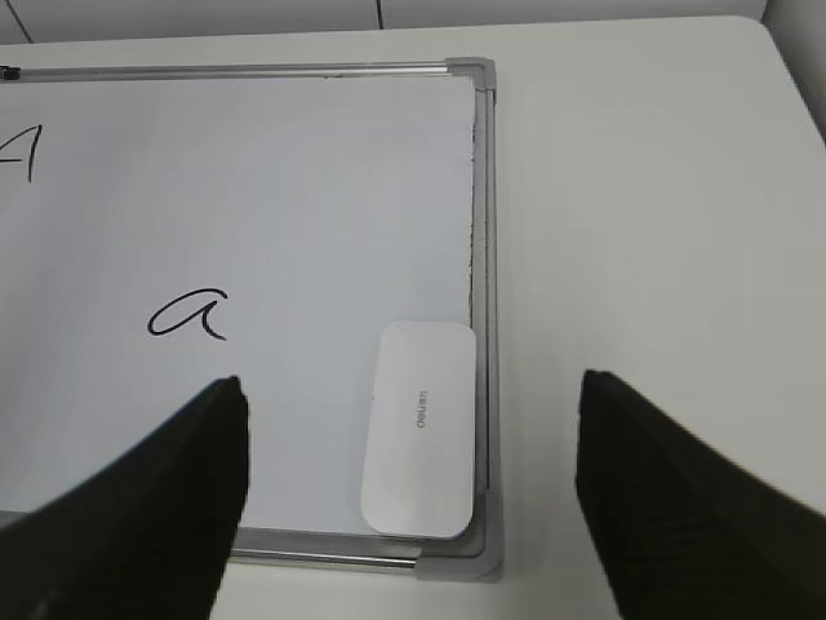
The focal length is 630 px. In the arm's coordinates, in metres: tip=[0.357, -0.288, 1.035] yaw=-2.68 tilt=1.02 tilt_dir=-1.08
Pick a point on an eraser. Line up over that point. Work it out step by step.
Eraser: pixel (420, 428)
Spot straight below the gripper: (428, 606)
Gap right in the picture ≈ -0.002 m
Gap up in the picture ≈ 0.082 m
Picture right, in the arm's axes = (cos(yaw), sin(yaw)) = (cos(-2.68), sin(-2.68)) = (-0.895, -0.445)
Picture up, in the arm's axes = (-sin(yaw), cos(yaw)) = (0.445, -0.895)
Move = gap right * picture right + gap up * picture up = -0.002 * (-0.895, -0.445) + 0.082 * (0.445, -0.895) = (0.038, -0.073) m
New position = tip + move = (0.357, -0.288) + (0.038, -0.073) = (0.395, -0.361) m
Distance to move = sqrt(0.038^2 + (-0.073)^2) = 0.082 m
Lined up before the move (within 0.02 m)? 0.082 >= 0.02, so no
